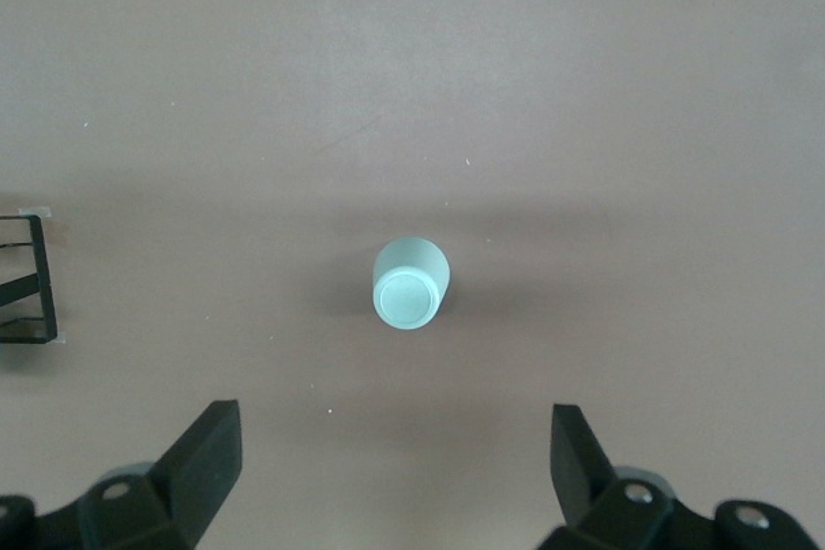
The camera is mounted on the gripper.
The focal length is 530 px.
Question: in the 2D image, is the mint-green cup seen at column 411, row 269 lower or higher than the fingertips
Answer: The mint-green cup seen at column 411, row 269 is higher in the 2D image.

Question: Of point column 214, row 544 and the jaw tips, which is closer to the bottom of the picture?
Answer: Point column 214, row 544 is nearer the bottom of the picture than the jaw tips.

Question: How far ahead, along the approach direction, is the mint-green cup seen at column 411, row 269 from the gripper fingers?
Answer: That'd be 11.2 inches.

